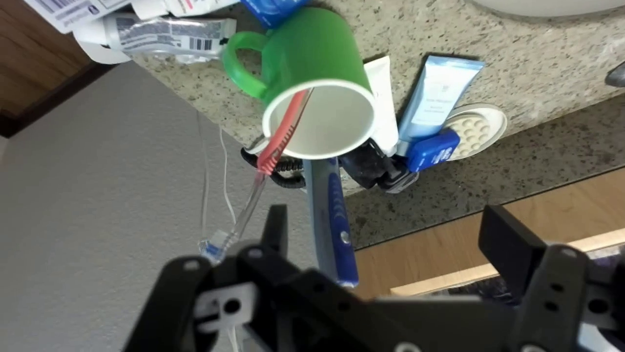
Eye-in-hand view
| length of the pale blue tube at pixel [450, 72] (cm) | 11 |
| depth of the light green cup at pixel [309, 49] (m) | 0.22 |
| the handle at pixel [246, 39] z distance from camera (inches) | 9 |
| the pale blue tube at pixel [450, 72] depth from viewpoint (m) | 0.32 |
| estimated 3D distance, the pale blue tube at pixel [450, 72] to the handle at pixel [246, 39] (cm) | 19 |
